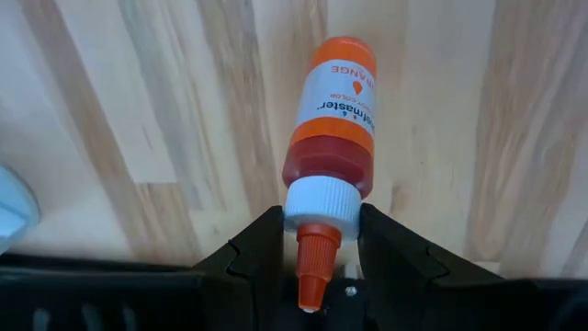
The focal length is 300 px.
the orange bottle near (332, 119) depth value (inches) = 4.3
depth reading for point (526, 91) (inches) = 6.8
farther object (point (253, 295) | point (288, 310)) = point (288, 310)
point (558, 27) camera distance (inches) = 6.1
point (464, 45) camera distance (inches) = 6.5
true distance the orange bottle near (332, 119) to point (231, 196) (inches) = 6.4
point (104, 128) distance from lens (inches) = 9.3
